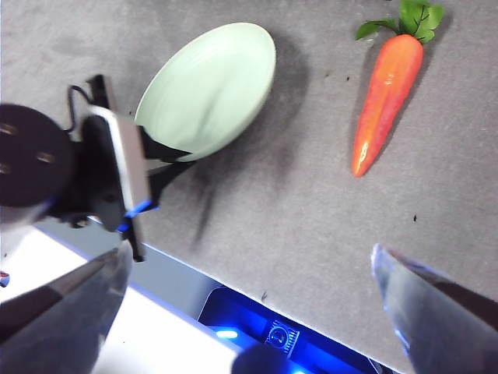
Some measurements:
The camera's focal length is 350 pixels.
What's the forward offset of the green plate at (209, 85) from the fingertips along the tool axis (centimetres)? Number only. 34.5
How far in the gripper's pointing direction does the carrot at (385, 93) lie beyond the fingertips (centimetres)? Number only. 22.3
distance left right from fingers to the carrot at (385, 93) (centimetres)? 12.3 right
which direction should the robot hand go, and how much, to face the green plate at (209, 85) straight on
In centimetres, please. 5.7 left, then 3.0 up
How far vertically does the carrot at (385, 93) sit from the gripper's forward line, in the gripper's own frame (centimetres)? 3.3 up
